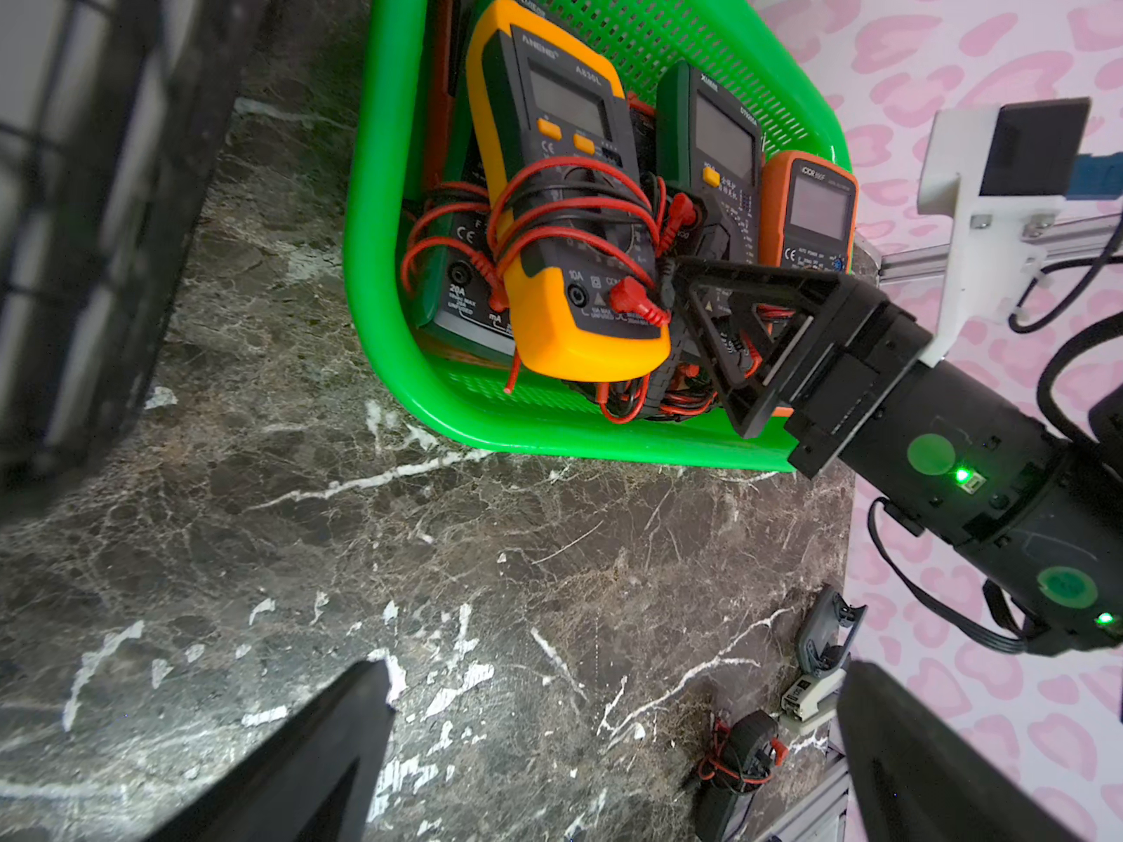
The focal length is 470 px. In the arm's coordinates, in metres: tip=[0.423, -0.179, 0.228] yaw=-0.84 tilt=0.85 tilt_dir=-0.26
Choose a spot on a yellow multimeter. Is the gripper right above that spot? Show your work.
Yellow multimeter: at (570, 217)
Going straight down, the gripper lands at: (337, 507)
Error right in the image ≈ 0.043 m
Error up in the image ≈ 0.114 m
Image right, in the arm's axes = (cos(yaw), sin(yaw)) = (cos(-0.84), sin(-0.84)) = (0.667, -0.745)
Image up, in the arm's axes = (-sin(yaw), cos(yaw)) = (0.745, 0.667)
Move = error right · image right + error up · image up = 0.043 · (0.667, -0.745) + 0.114 · (0.745, 0.667) = (0.114, 0.044) m
New position = tip + move = (0.423, -0.179) + (0.114, 0.044) = (0.537, -0.135) m
Length of the move = √(0.114² + 0.044²) = 0.122 m
Lined up (within 0.02 m)? 0.122 ≥ 0.02, so no
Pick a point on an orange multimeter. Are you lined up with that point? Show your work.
Orange multimeter: at (809, 210)
Going straight down, the gripper lands at: (337, 507)
Error right in the image ≈ 0.273 m
Error up in the image ≈ 0.177 m
Image right, in the arm's axes = (cos(yaw), sin(yaw)) = (cos(-0.84), sin(-0.84)) = (0.667, -0.745)
Image up, in the arm's axes = (-sin(yaw), cos(yaw)) = (0.745, 0.667)
Move = error right · image right + error up · image up = 0.273 · (0.667, -0.745) + 0.177 · (0.745, 0.667) = (0.314, -0.085) m
New position = tip + move = (0.423, -0.179) + (0.314, -0.085) = (0.737, -0.264) m
Length of the move = √(0.314² + (-0.085)²) = 0.325 m
Lined up (within 0.02 m)? 0.325 ≥ 0.02, so no
